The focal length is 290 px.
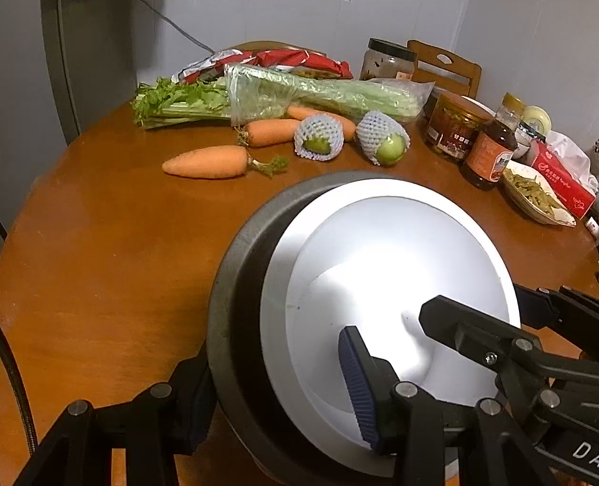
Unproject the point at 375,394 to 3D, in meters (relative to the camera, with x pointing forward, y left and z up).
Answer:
(0.075, -0.022, -0.043)

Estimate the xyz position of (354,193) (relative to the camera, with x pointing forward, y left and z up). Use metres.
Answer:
(0.104, -0.020, 0.018)

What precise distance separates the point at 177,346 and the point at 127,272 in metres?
0.076

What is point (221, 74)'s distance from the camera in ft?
1.229

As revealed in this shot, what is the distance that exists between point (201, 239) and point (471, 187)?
1.201 feet

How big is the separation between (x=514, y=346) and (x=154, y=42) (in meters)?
1.404

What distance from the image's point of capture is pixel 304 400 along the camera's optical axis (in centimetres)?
7.3

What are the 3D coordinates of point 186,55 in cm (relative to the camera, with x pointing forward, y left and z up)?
(101.1, 47.5, 82.4)

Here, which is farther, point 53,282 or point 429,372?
point 53,282

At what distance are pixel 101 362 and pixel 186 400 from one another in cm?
12.7

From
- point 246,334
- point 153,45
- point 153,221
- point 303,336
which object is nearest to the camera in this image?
point 246,334

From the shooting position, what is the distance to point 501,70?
89.4cm

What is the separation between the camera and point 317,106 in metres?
0.347

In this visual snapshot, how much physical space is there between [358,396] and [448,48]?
1691mm

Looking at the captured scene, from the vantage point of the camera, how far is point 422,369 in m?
0.127

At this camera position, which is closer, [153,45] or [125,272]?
[125,272]

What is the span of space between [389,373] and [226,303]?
0.059m

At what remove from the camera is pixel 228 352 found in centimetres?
8.7

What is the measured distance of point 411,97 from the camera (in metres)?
0.371

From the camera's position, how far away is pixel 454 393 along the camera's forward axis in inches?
4.17

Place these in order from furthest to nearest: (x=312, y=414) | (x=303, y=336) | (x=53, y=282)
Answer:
(x=53, y=282) → (x=303, y=336) → (x=312, y=414)

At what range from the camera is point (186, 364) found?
3.38 inches

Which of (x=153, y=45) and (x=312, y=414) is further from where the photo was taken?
(x=153, y=45)
